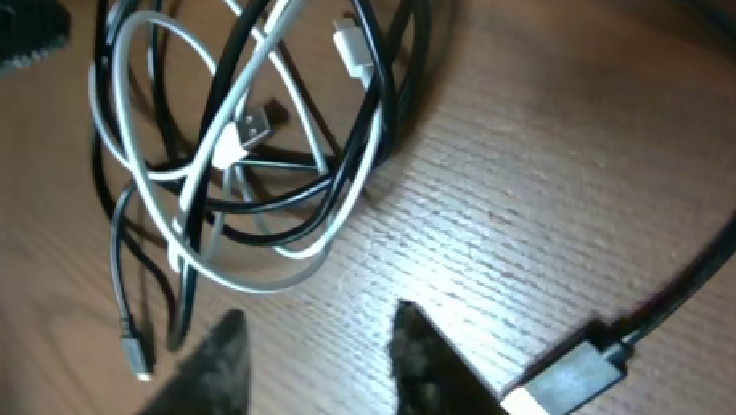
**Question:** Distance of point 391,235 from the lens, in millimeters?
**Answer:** approx. 183 millimeters

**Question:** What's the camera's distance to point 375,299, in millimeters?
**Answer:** approx. 191 millimeters

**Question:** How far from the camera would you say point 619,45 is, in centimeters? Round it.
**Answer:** approx. 14 centimeters

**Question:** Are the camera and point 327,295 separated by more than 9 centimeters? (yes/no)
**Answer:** yes

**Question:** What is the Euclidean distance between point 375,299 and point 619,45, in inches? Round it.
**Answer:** approx. 4 inches

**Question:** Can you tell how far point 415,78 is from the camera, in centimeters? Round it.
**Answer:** approx. 16 centimeters

